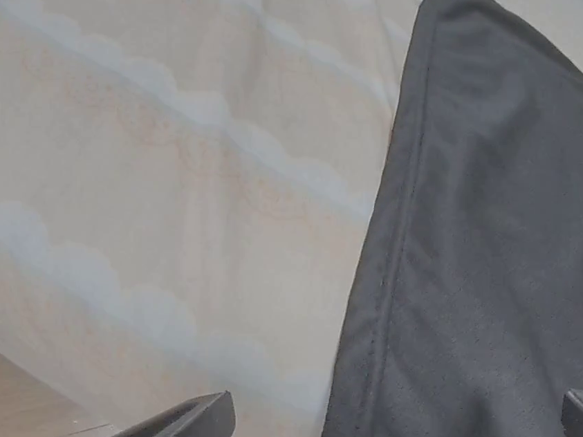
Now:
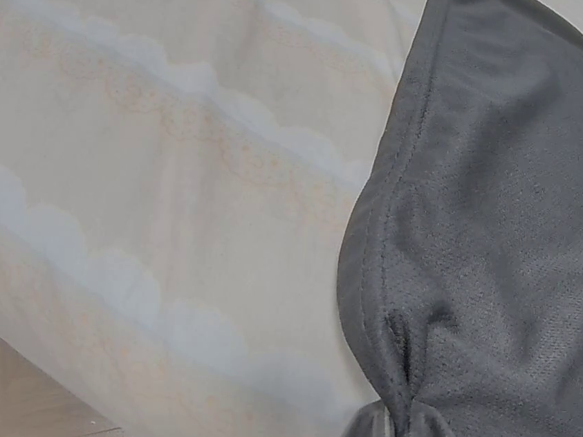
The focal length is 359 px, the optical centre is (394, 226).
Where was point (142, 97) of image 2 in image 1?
[157, 129]
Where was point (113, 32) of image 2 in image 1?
[118, 54]
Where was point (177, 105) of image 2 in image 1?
[193, 138]
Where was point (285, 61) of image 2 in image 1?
[290, 89]
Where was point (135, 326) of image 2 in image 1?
[174, 356]
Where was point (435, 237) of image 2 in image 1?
[432, 264]
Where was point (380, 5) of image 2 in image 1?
[374, 24]
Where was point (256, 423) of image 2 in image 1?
[287, 433]
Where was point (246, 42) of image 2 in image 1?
[252, 68]
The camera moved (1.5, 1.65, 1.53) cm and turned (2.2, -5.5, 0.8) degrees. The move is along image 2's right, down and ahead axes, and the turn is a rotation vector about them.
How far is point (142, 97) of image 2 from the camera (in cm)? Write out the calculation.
Match in image 1: (157, 129)
Lens distortion: too large to triangulate
Depth by eye: about 11.0 cm
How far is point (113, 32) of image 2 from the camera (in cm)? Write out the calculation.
Match in image 1: (118, 54)
Lens distortion: too large to triangulate
Depth by eye: about 11.7 cm
